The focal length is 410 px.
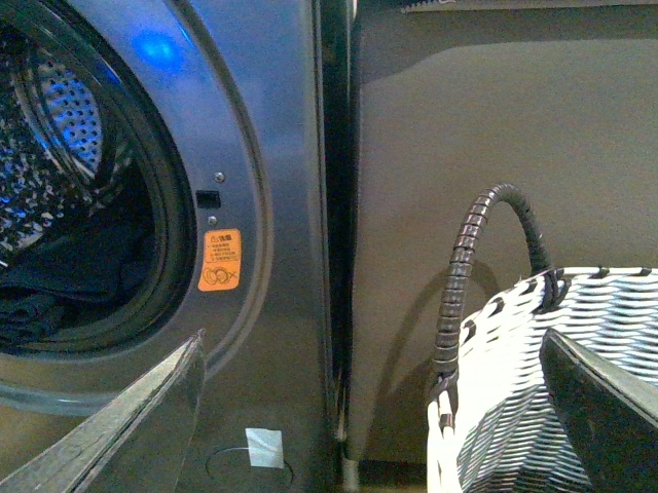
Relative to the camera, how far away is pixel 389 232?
34.7cm

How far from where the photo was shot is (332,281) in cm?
37.3

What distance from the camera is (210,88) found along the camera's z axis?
0.273m

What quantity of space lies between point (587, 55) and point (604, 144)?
6.4cm

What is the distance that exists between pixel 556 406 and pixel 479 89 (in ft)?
0.799

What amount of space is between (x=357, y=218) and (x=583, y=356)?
27.0 cm

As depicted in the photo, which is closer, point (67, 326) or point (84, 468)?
point (84, 468)

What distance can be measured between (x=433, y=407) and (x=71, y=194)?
80.7 centimetres

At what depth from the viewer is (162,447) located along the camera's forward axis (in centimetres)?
7.9

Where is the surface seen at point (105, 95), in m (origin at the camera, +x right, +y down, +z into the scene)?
(-0.157, -0.110, 0.285)

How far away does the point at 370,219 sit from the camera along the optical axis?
34.4 centimetres

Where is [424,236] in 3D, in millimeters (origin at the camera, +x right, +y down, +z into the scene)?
(80, -12, 344)

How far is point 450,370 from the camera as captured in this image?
202 mm

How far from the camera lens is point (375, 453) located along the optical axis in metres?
0.502

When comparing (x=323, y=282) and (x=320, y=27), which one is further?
(x=323, y=282)

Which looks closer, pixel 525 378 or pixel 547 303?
pixel 547 303

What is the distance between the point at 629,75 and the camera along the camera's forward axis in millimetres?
268

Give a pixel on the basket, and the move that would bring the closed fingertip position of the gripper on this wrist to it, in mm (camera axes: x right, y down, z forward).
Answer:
[504, 375], offset (128, 74, 216)
